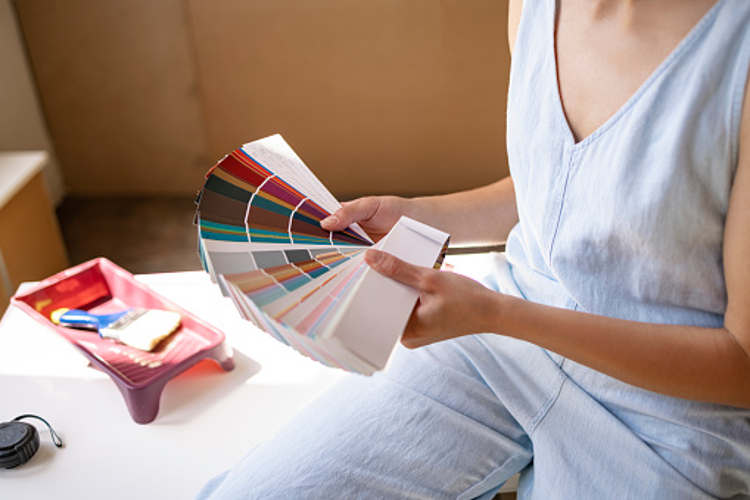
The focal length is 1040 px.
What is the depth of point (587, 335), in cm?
102.2
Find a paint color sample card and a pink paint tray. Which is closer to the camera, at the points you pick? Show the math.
Paint color sample card: at (305, 260), depth ≈ 106.7 cm
Pink paint tray: at (117, 356), depth ≈ 129.1 cm
Comparison: 106.7 < 129.1
Answer: paint color sample card
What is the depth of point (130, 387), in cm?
122.5
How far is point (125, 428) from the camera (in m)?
1.244
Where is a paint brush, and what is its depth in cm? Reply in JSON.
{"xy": [123, 325], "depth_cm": 133.0}
